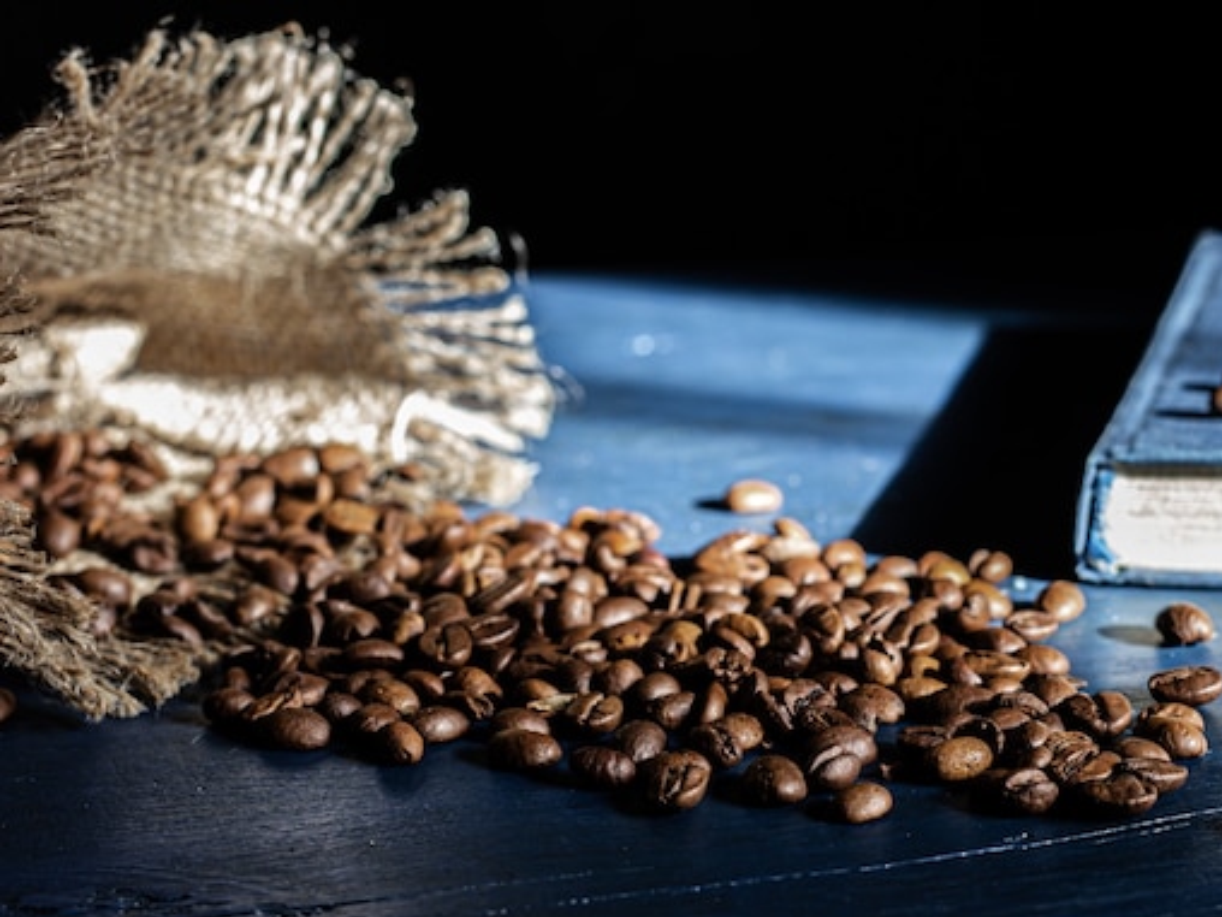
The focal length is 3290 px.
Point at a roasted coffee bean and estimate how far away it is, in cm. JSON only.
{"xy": [1013, 793], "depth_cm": 43.2}
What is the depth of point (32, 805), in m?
0.441
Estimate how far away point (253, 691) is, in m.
0.473
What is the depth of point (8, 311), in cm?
44.3
